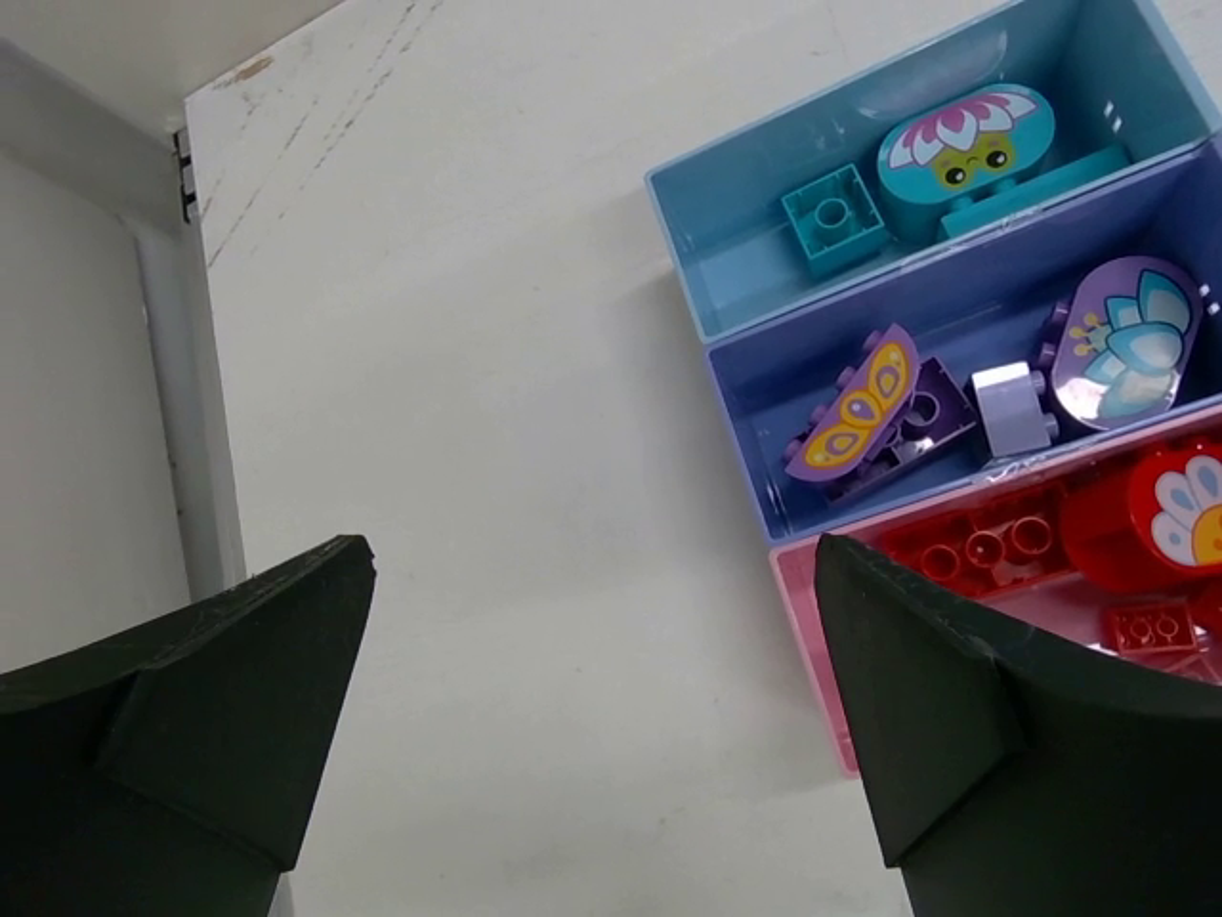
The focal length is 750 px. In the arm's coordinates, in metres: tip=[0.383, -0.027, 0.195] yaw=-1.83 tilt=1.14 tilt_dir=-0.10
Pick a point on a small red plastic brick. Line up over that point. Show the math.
Small red plastic brick: at (1159, 625)
Going straight down, the gripper lands at: (749, 597)
Error right in the image ≈ 0.145 m
Error up in the image ≈ -0.015 m
Image right, in the arm's axes = (cos(yaw), sin(yaw)) = (cos(-1.83), sin(-1.83)) = (-0.256, -0.967)
Image up, in the arm's axes = (-sin(yaw), cos(yaw)) = (0.967, -0.256)
Move = error right × image right + error up × image up = 0.145 × (-0.256, -0.967) + (-0.015) × (0.967, -0.256) = (-0.052, -0.136) m
Goal = tip + move = (0.383, -0.027) + (-0.052, -0.136) = (0.331, -0.163) m
Distance to move = √((-0.052)² + (-0.136)²) = 0.146 m
Lined up to begin with (within 0.02 m)? 0.146 ≥ 0.02, so no
